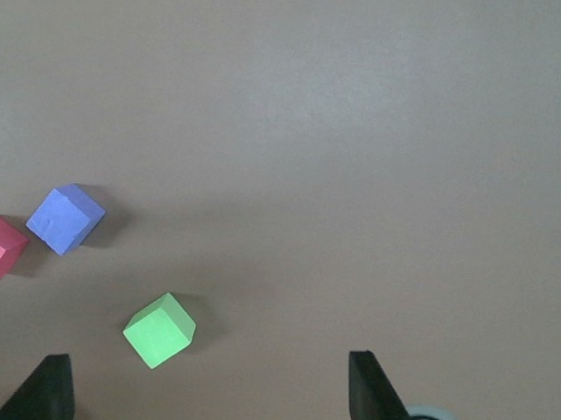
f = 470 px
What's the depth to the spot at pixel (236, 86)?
58.6 centimeters.
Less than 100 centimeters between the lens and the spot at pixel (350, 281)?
Yes.
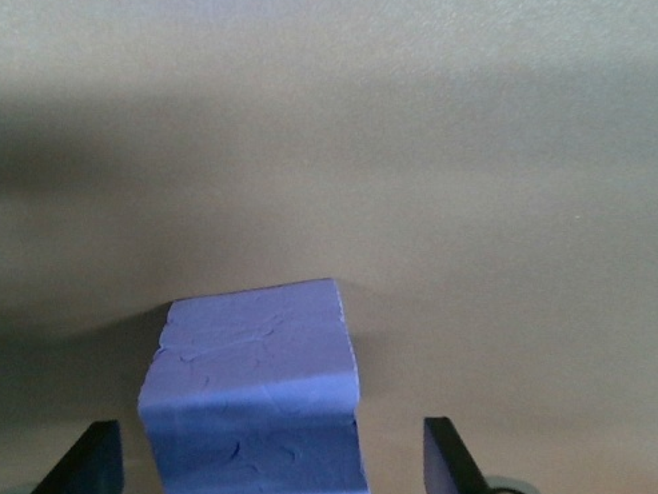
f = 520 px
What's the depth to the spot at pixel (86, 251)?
17.2 centimeters.
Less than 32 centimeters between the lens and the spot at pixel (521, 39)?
Yes.
